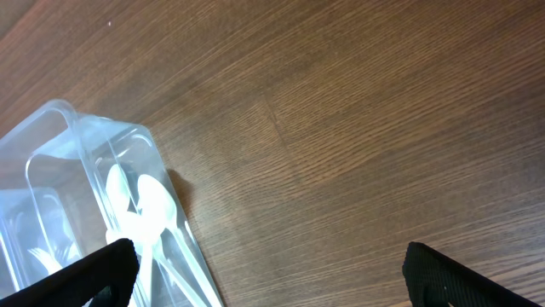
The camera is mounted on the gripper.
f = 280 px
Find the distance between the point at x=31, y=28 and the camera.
37.7 centimeters.
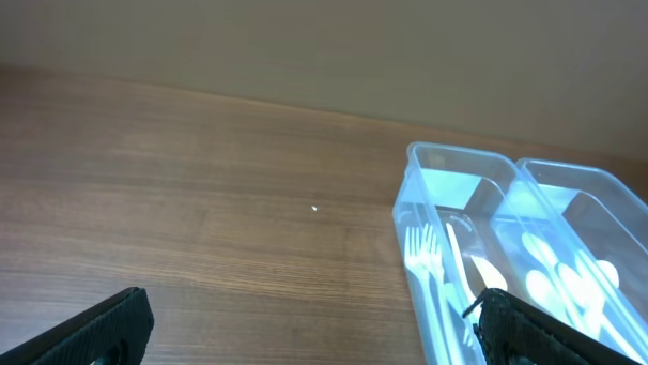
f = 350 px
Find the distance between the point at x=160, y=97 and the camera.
56.8 centimeters.
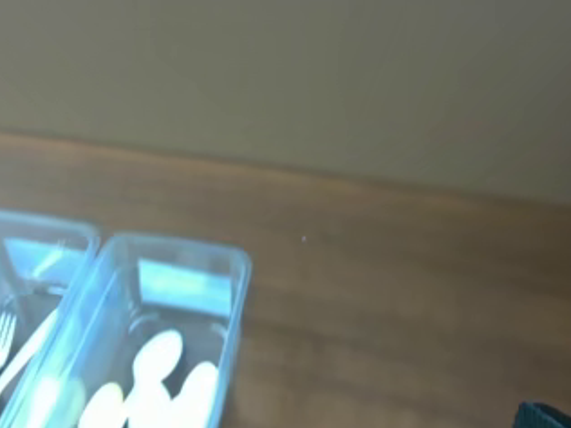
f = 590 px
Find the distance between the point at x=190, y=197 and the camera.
68.5 centimeters.
